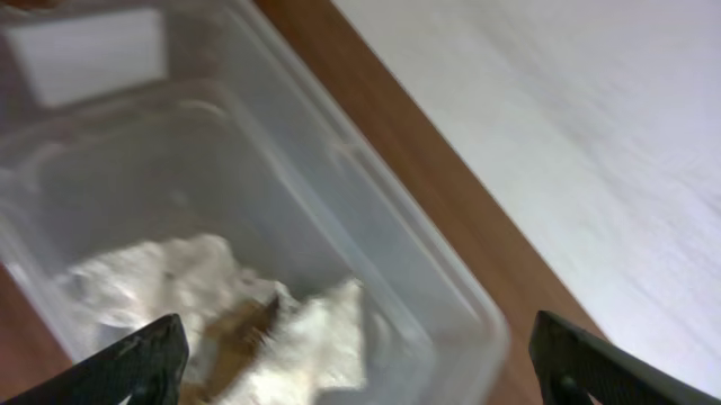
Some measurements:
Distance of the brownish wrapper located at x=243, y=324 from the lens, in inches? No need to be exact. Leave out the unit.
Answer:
10
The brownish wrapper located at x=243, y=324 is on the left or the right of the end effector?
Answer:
left
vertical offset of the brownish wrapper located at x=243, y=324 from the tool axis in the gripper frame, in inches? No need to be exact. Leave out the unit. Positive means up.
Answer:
-4
